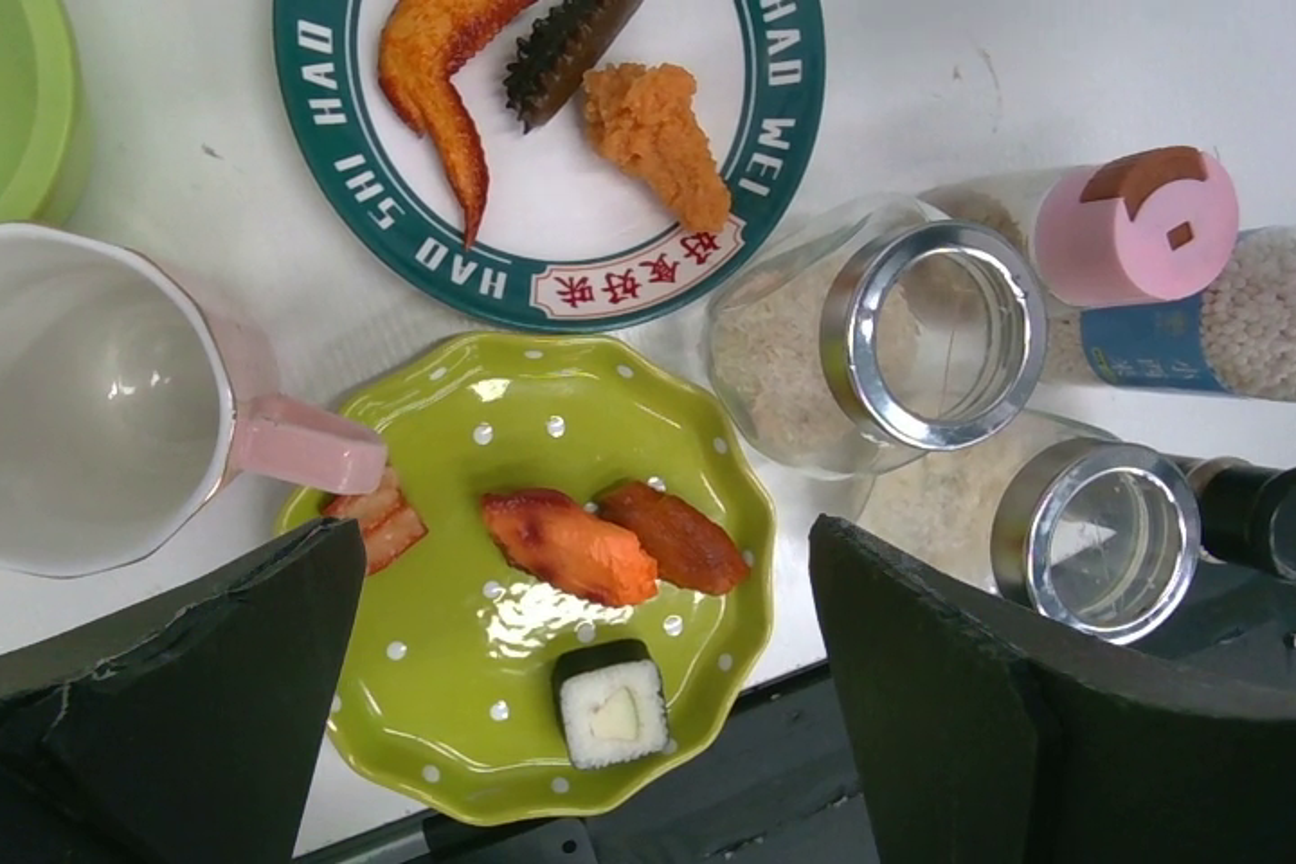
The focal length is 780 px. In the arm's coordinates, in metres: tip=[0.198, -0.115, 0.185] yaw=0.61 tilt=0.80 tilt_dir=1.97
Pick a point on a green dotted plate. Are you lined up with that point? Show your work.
Green dotted plate: pixel (513, 413)
Where the gripper would land if it went straight down: (501, 448)
Error right in the image ≈ 0.005 m
Error up in the image ≈ 0.015 m
Image right, in the arm's axes = (cos(yaw), sin(yaw)) = (cos(0.61), sin(0.61)) = (0.820, 0.573)
Image up, in the arm's axes = (-sin(yaw), cos(yaw)) = (-0.573, 0.820)
Move = error right × image right + error up × image up = 0.005 × (0.820, 0.573) + 0.015 × (-0.573, 0.820) = (-0.004, 0.015) m
Target = tip + move = (0.198, -0.115) + (-0.004, 0.015) = (0.194, -0.100) m
Length of the move = √((-0.004)² + 0.015²) = 0.016 m
Lined up (within 0.02 m)? 0.016 < 0.02, so yes
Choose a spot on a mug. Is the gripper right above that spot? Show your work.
Mug: pixel (56, 400)
Where the gripper would land if it went straight down: (501, 448)
Error right in the image ≈ -0.145 m
Error up in the image ≈ 0.022 m
Image right, in the arm's axes = (cos(yaw), sin(yaw)) = (cos(0.61), sin(0.61)) = (0.820, 0.573)
Image up, in the arm's axes = (-sin(yaw), cos(yaw)) = (-0.573, 0.820)
Move = error right × image right + error up × image up = -0.145 × (0.820, 0.573) + 0.022 × (-0.573, 0.820) = (-0.132, -0.065) m
Target = tip + move = (0.198, -0.115) + (-0.132, -0.065) = (0.066, -0.180) m
Length of the move = √((-0.132)² + (-0.065)²) = 0.147 m
Lined up (within 0.02 m)? 0.147 ≥ 0.02, so no
